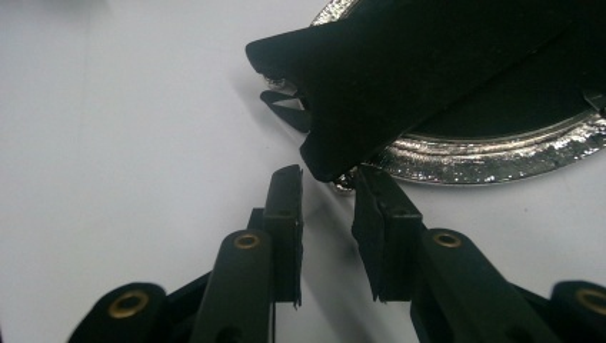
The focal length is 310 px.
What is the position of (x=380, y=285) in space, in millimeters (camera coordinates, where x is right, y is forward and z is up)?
(18, 73, -27)

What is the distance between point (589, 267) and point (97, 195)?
178 millimetres

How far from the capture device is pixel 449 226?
0.361ft

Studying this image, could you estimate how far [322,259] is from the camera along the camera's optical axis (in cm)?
10.7

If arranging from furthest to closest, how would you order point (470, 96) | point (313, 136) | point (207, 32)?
point (207, 32)
point (470, 96)
point (313, 136)

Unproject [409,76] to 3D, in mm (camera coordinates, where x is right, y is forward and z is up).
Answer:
(44, 127, 39)

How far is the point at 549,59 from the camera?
129mm

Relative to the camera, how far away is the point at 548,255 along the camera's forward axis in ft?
0.344

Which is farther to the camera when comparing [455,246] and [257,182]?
[257,182]

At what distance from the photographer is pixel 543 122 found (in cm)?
11.9

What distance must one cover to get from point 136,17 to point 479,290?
0.626 ft

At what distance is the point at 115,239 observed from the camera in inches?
4.46

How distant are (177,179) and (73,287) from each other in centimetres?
5.0

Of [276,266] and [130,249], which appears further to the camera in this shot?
[130,249]

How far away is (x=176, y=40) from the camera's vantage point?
15.5 cm

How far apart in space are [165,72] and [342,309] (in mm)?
129

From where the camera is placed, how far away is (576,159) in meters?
0.114

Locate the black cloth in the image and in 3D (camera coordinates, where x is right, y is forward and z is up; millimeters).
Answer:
(415, 65), at (47, 129, 44)
